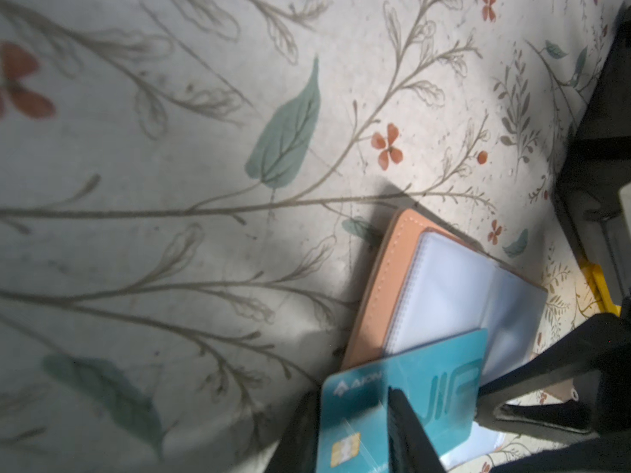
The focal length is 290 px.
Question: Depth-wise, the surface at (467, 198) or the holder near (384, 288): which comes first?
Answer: The holder near (384, 288) sits closer.

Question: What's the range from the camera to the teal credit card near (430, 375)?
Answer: The depth is 113 mm.

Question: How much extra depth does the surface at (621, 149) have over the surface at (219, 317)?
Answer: Depth difference is 64 mm.

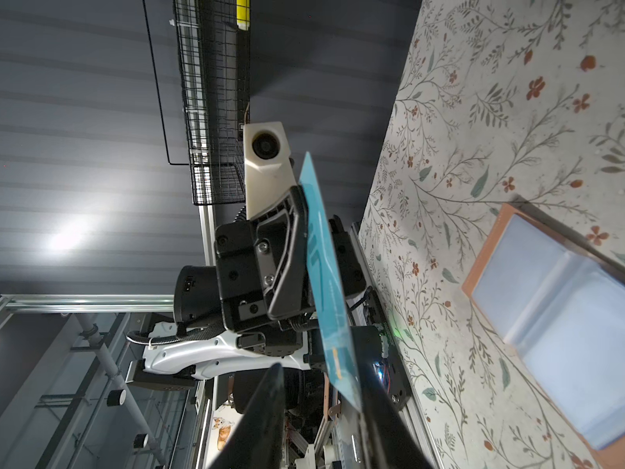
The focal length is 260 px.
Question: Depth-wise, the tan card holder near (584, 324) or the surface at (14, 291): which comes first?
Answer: The tan card holder near (584, 324) sits closer.

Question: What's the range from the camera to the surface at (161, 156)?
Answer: The depth is 546 mm.

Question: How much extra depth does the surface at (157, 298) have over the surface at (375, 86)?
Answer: Depth difference is 242 mm.

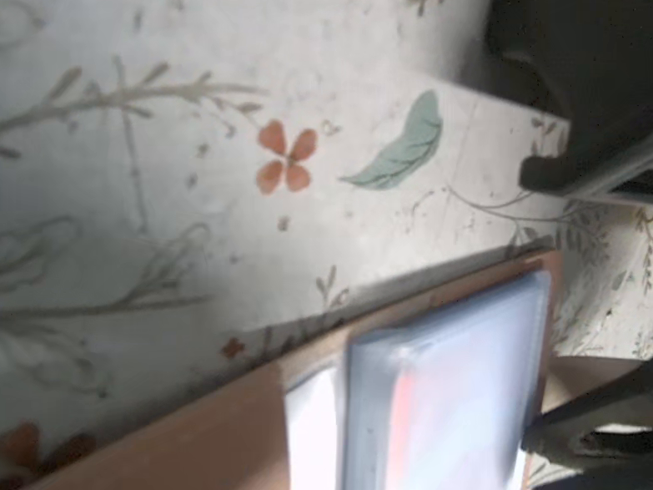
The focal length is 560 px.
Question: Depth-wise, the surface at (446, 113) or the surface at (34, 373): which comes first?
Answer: The surface at (34, 373) sits closer.

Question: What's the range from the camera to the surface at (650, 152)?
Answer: The depth is 85 mm.

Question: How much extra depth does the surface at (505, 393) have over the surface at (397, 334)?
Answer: Depth difference is 32 mm.

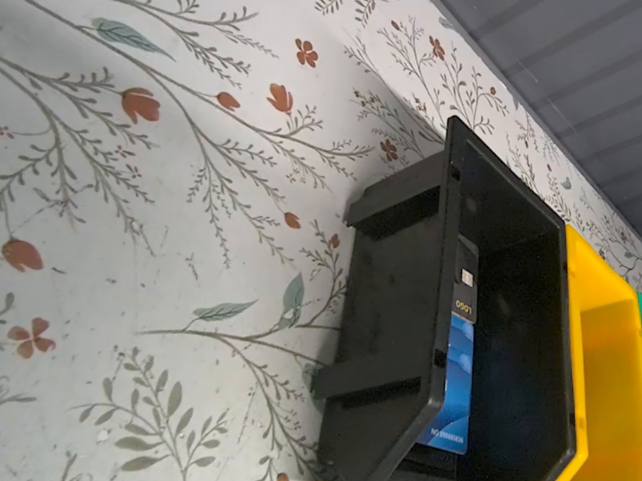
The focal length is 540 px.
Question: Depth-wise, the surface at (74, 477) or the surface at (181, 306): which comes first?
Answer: The surface at (74, 477) sits closer.

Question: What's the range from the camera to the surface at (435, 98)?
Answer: The depth is 402 mm.

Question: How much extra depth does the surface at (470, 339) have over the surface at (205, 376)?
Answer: Depth difference is 79 mm.

